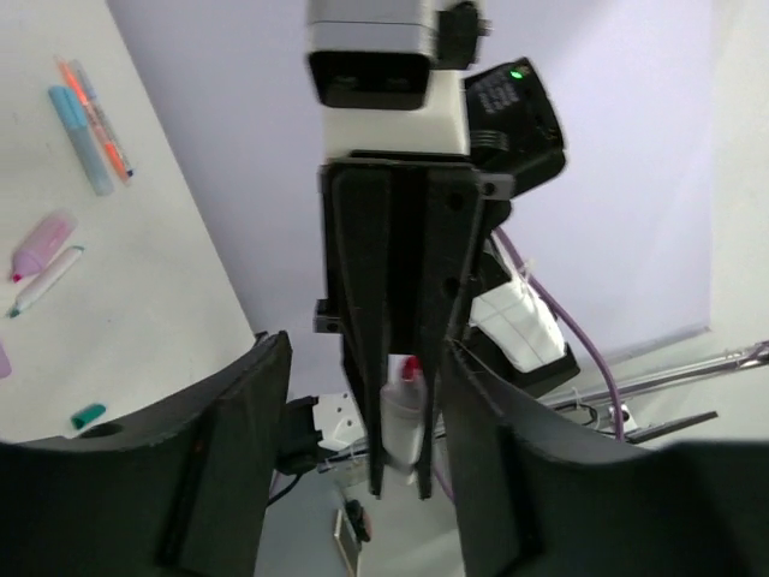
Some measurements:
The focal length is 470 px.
[request] Horizontal alignment with the pink pen at pixel (49, 235) requires moving which way, left or right?
[reply] left
[request] How far does the hand have to reach forward to get level with the pink pen at pixel (49, 235) in meters? Just the number.
[reply] 0.226
